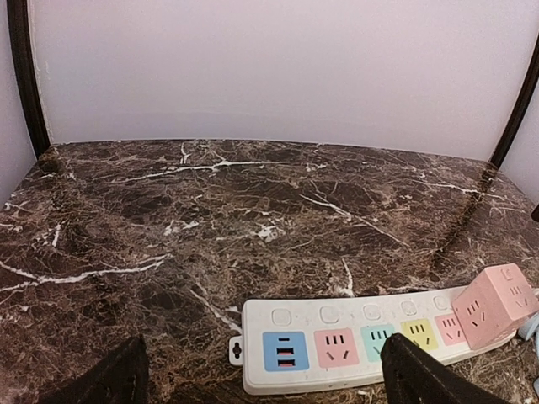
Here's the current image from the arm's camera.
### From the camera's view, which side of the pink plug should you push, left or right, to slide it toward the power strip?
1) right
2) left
1

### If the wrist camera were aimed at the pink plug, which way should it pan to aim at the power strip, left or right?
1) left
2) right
1

